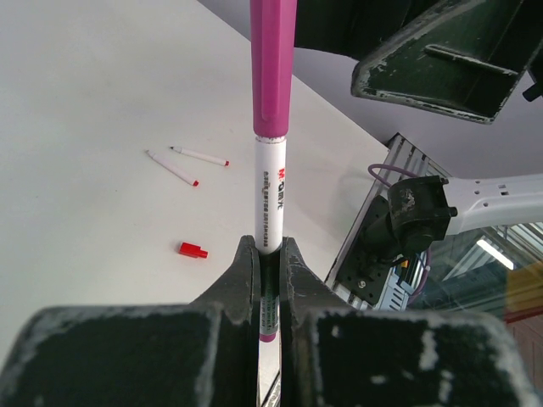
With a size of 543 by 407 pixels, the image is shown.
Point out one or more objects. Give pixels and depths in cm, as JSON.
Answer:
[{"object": "magenta pen cap", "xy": [273, 68], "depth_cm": 8.7}]

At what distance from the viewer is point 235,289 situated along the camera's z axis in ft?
0.29

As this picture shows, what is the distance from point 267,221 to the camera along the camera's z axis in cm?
11.5

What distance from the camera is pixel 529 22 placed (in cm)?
14.0

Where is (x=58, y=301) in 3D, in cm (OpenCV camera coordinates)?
(-21.9, 9.9, 33.2)

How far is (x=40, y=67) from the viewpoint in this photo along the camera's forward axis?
1.505 feet

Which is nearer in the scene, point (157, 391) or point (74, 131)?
point (157, 391)

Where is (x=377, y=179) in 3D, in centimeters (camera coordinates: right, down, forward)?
(19.5, -4.7, 62.4)

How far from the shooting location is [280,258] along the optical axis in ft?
0.39

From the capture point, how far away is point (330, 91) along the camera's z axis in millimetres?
733

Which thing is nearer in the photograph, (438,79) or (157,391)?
(157,391)

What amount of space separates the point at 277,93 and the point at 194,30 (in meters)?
0.64

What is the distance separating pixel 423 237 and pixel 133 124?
0.43 meters

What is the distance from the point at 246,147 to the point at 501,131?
1.613ft

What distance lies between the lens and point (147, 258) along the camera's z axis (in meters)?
0.39

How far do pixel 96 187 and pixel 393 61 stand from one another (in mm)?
384

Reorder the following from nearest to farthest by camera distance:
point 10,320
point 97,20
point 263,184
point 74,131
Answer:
point 263,184 < point 10,320 < point 74,131 < point 97,20

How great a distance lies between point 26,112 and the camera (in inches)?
16.46
